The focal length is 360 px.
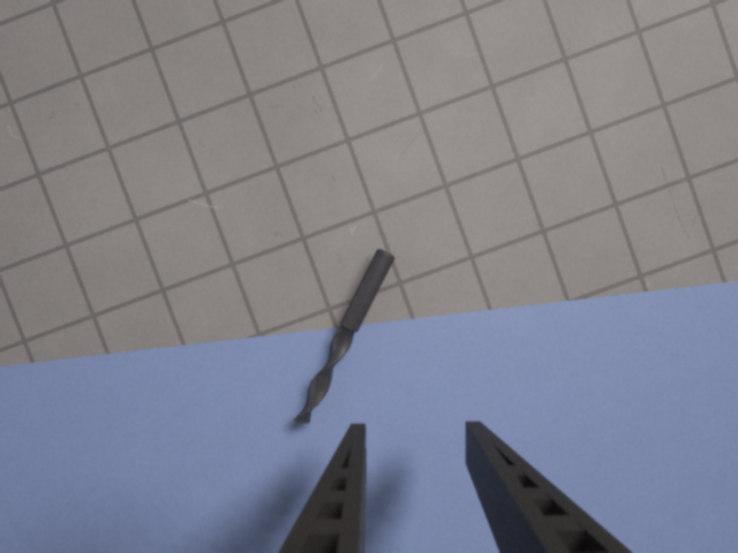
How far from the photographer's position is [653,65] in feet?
0.389

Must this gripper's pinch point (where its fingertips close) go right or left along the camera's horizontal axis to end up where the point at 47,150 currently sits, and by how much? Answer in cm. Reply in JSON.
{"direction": "left", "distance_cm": 11.9}

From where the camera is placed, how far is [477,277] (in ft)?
0.397

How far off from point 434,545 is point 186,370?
0.337 ft

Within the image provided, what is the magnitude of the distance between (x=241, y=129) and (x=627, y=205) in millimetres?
130

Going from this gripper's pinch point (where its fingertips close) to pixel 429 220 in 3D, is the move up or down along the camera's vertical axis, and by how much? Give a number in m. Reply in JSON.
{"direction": "up", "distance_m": 0.063}

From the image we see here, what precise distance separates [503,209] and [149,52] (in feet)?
0.419

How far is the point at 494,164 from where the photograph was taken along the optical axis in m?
0.120

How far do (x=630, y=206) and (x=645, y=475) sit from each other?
90 mm

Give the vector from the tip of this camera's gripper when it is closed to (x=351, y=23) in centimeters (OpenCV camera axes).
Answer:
(-1.8, -12.7, 2.2)

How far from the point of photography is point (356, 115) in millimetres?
120

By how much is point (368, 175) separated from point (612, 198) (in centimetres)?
8.1

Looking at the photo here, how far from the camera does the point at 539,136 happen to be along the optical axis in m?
0.120

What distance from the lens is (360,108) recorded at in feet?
0.393

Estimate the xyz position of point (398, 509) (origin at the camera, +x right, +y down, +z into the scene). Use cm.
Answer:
(1.0, 7.9, 12.3)

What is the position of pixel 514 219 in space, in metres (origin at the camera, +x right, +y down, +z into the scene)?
(0.048, -0.019, 0.120)

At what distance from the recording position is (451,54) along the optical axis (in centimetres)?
11.9

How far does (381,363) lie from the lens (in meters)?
0.122

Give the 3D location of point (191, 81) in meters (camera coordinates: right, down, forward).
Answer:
(-0.058, -0.065, 0.120)

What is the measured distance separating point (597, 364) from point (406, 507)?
0.080 m

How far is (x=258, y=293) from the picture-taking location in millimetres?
122

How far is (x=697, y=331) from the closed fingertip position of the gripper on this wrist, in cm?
10.3
